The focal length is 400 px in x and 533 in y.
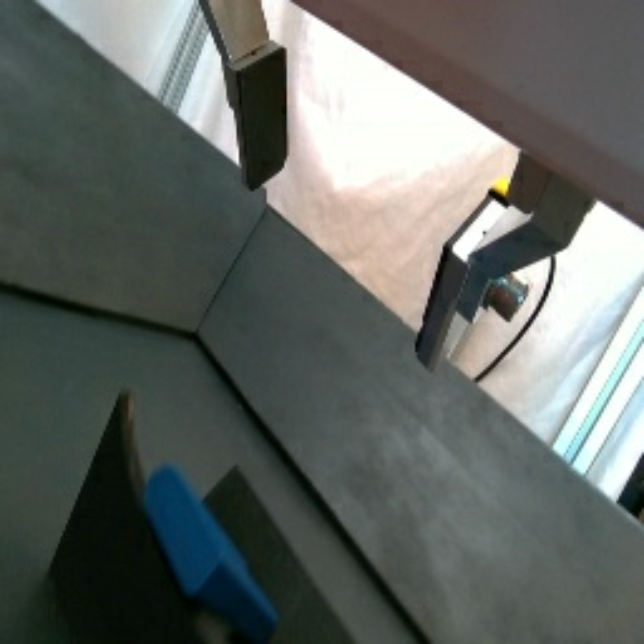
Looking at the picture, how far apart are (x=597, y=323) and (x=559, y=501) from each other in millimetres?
205

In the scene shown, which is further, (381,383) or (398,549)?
(381,383)

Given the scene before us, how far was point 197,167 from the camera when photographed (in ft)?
1.661

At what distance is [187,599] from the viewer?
5.38 inches

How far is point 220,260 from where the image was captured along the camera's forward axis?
0.522m

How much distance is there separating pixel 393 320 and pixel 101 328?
1.053 ft

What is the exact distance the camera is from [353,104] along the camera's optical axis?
652mm

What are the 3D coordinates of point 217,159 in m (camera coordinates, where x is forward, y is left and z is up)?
(0.542, 0.134, 0.171)

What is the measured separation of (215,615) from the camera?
14.3 cm

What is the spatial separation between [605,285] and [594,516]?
0.229 metres

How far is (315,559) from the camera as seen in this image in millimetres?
308

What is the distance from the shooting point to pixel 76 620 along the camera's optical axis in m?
0.166

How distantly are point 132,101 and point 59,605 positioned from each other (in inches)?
15.41

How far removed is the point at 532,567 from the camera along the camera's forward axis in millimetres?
330

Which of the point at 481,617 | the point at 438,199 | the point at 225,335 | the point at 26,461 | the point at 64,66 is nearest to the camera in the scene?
the point at 26,461

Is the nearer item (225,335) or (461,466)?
(461,466)

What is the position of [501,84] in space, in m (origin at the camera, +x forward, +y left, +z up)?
(0.068, -0.033, 0.032)

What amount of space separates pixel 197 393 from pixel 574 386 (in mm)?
443

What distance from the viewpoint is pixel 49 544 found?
0.617 feet

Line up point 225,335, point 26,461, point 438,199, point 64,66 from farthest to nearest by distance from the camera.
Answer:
point 438,199
point 225,335
point 64,66
point 26,461

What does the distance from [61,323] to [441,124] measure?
1.705ft

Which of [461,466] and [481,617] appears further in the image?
[461,466]

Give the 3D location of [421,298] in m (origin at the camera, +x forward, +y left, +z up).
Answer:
(0.579, -0.157, 0.029)
